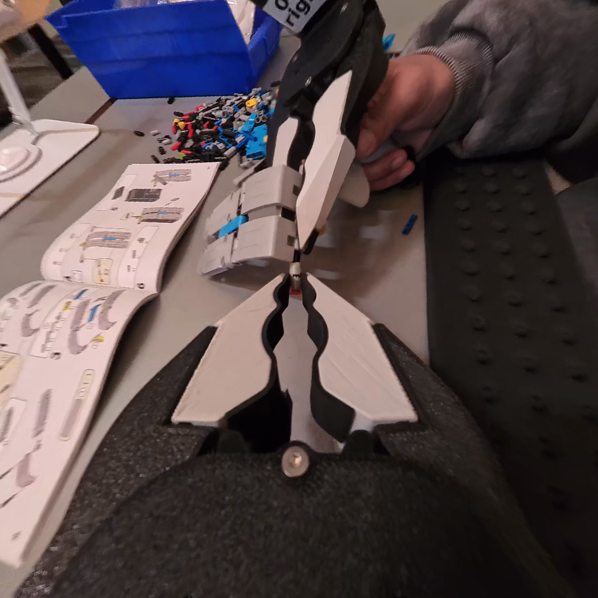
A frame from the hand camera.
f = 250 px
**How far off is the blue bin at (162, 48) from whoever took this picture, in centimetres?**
Roughly 35.4 cm from the viewpoint.

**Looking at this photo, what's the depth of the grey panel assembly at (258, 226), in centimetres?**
About 14.7 cm.

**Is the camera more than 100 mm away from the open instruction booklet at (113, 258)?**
Yes.

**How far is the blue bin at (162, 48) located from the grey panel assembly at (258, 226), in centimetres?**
Straight line: 41.0 cm.

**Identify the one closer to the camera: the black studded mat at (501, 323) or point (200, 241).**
The black studded mat at (501, 323) is closer to the camera.

